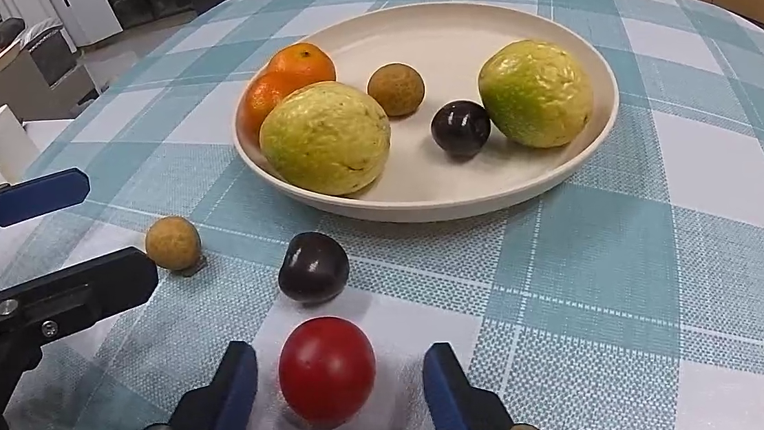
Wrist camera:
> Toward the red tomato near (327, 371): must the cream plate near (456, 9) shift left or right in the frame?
left
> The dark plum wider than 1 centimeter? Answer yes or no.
yes
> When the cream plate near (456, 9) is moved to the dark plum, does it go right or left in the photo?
left
